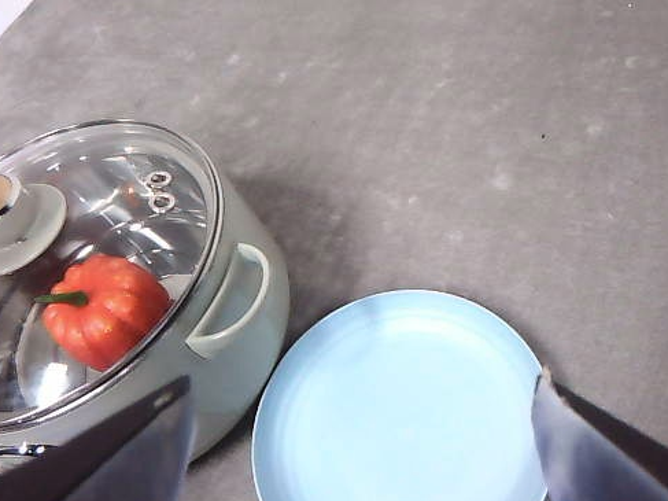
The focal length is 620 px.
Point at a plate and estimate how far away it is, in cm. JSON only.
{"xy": [403, 431], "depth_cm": 41.7}
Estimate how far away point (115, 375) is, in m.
0.339
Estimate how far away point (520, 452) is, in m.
0.388
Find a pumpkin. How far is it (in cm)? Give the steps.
Pixel: (109, 309)
Edges: (62, 347), (141, 267)
Apparent size = √((141 − 62)² + (347 − 267)²) = 112 px
Physical size ≈ 7.3 cm
Distance from the camera = focal length × physical size ÷ apparent size = 620 × 7.3 ÷ 112 = 40.4 cm
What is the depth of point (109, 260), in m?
0.436
